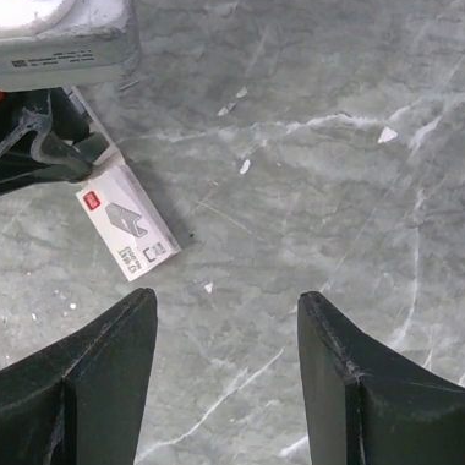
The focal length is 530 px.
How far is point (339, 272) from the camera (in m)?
0.28
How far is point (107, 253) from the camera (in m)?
0.29
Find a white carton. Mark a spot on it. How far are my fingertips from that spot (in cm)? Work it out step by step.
Where the fingertips would meet: at (226, 303), depth ≈ 14.9 cm
White carton: at (120, 208), depth ≈ 26.8 cm
Forward = object depth - fingertip depth = 26.8 - 14.9 = 11.9 cm
Right of the fingertips ≈ -5.8 cm
Down from the fingertips ≈ -3.3 cm
Distance = √(forward² + right² + down²) = √(11.9² + (-5.8)² + (-3.3)²) = 13.6 cm
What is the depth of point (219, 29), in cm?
28.1
